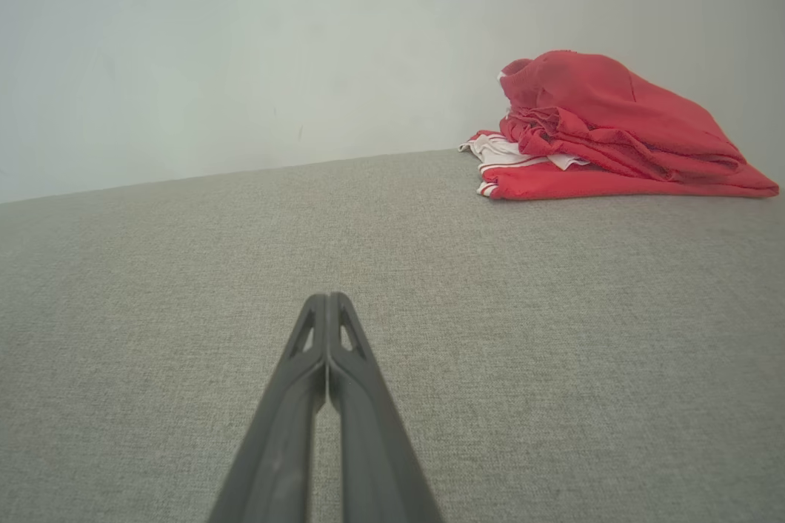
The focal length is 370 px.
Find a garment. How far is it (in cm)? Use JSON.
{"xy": [614, 133], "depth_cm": 28.2}
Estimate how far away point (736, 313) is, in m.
0.184
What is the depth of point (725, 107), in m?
0.520
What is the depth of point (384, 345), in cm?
19.3
